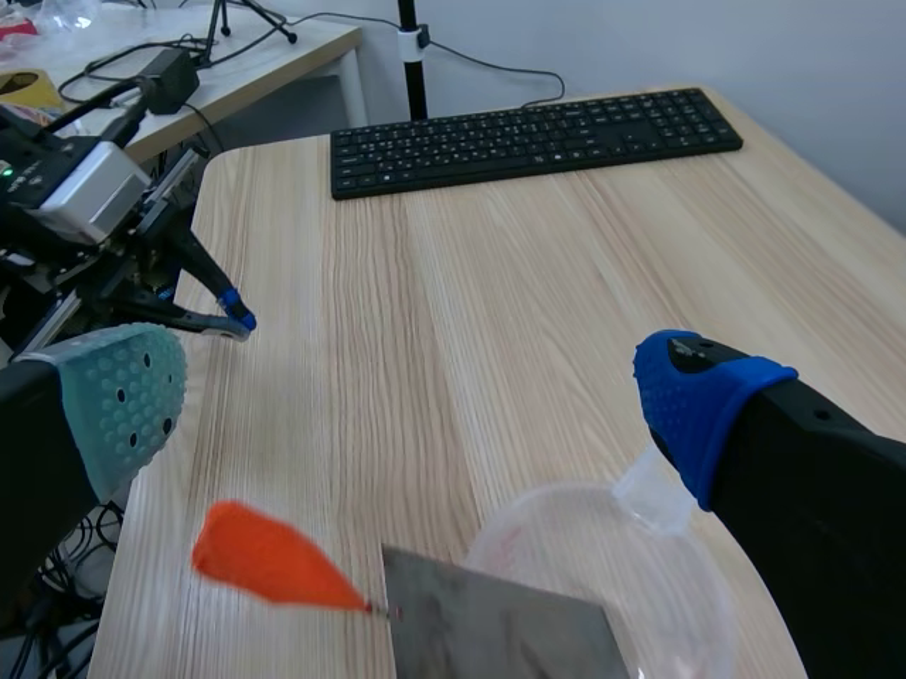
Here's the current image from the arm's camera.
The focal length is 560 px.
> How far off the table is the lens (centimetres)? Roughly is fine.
It's 29 centimetres up.
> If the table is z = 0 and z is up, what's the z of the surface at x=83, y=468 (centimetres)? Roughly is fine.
Its height is 22 centimetres.
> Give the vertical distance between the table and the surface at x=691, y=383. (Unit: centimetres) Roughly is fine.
It's 22 centimetres up.
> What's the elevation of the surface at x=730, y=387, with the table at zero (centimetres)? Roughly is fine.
It's 22 centimetres up.
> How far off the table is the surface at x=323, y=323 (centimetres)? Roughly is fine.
Its height is 0 centimetres.
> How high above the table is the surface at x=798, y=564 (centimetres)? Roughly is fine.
Its height is 21 centimetres.
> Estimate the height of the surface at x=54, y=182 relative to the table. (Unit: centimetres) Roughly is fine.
It's 18 centimetres up.
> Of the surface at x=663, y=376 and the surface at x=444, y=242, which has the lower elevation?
It's the surface at x=444, y=242.
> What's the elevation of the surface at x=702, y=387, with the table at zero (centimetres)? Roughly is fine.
Its height is 22 centimetres.
